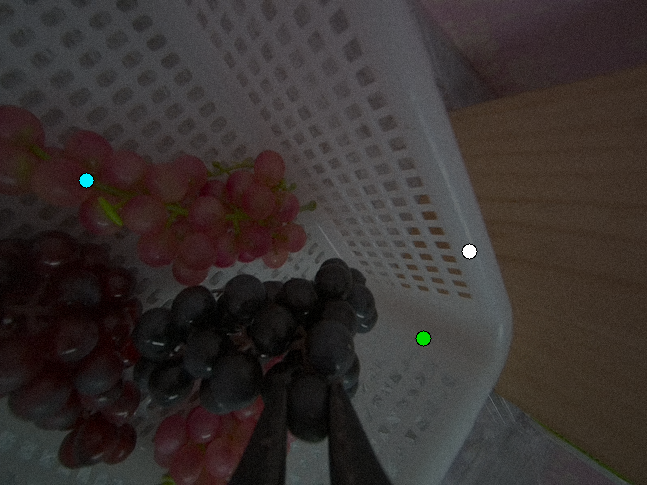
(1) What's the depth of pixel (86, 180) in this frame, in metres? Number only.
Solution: 0.110
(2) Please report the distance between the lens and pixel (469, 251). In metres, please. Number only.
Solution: 0.152
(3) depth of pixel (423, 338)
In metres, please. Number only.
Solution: 0.207
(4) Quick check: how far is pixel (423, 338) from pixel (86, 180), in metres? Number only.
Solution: 0.220
